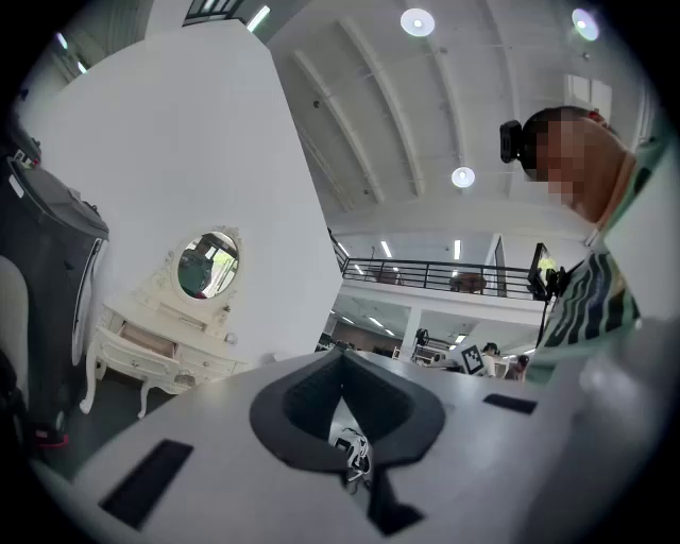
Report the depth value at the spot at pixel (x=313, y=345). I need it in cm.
218.4 centimeters.
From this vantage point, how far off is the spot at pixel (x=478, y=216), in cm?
406.2 centimeters.
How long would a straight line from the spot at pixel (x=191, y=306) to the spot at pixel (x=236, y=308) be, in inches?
15.1 inches.
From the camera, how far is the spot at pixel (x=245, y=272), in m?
1.353 meters.
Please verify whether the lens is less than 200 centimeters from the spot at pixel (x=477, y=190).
No.
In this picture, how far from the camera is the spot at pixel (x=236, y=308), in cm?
128.2 centimeters.
